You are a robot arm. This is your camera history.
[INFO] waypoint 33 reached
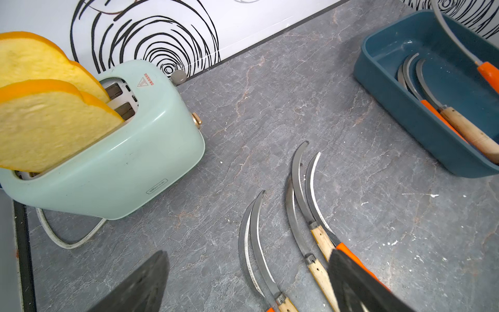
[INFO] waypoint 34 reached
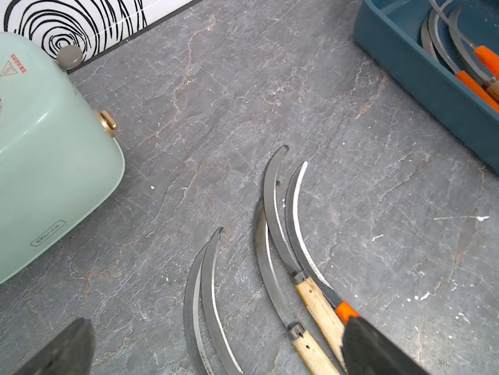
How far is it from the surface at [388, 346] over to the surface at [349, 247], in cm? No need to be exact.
28 centimeters
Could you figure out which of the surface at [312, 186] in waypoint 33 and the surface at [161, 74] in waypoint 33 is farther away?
the surface at [312, 186] in waypoint 33
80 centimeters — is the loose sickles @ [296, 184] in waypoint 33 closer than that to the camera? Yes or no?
yes
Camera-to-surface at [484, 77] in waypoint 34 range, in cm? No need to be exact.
43 centimeters
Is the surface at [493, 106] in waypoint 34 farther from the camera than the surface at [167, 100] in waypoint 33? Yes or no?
yes
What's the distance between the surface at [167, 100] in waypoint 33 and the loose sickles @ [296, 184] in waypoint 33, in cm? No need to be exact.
26 centimeters
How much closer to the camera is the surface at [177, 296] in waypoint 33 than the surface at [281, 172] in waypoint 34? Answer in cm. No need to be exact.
9 centimeters
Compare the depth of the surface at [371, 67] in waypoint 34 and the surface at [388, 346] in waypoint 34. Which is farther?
the surface at [371, 67] in waypoint 34
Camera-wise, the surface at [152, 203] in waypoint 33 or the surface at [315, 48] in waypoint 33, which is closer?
the surface at [152, 203] in waypoint 33
